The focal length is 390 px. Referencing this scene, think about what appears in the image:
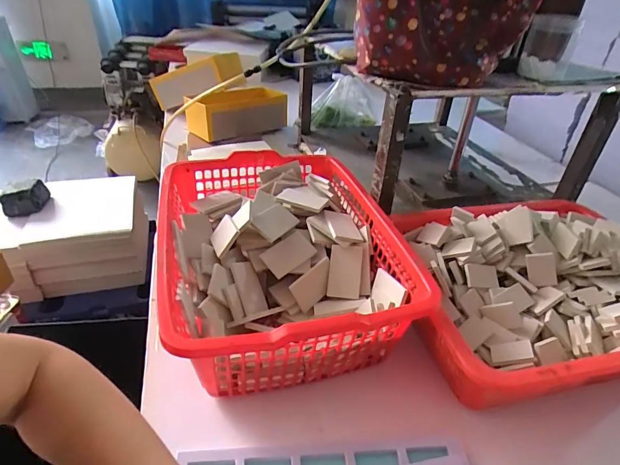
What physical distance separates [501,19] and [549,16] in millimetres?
162

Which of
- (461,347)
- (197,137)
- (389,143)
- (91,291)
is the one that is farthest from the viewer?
(91,291)

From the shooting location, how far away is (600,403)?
0.564 metres

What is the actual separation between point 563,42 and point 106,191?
68.53 inches

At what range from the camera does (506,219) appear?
66.8 centimetres

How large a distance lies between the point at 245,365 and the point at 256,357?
0.019 metres

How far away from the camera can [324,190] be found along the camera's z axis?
77.2cm

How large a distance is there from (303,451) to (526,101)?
1327 mm

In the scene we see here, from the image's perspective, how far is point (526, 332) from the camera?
1.894ft

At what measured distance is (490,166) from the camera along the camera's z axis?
1029 millimetres

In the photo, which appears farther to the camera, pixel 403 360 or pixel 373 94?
pixel 373 94

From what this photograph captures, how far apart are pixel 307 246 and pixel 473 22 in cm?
42.8

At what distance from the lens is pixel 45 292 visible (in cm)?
141.4

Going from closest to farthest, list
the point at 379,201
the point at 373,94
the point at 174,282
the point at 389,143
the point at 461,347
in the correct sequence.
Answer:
the point at 461,347 < the point at 174,282 < the point at 389,143 < the point at 379,201 < the point at 373,94

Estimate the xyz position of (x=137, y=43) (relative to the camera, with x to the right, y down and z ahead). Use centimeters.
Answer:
(-102.9, -112.6, 231.3)

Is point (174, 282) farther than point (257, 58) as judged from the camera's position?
No

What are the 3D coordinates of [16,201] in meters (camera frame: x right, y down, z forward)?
(-1.042, -0.110, 1.379)

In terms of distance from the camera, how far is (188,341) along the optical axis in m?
0.417

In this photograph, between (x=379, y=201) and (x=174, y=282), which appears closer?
(x=174, y=282)

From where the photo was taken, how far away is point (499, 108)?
2160 millimetres

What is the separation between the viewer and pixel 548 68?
27.55 inches

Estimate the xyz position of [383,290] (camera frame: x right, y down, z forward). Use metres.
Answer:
(0.114, 0.090, 0.602)

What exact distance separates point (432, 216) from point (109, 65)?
202.7 cm
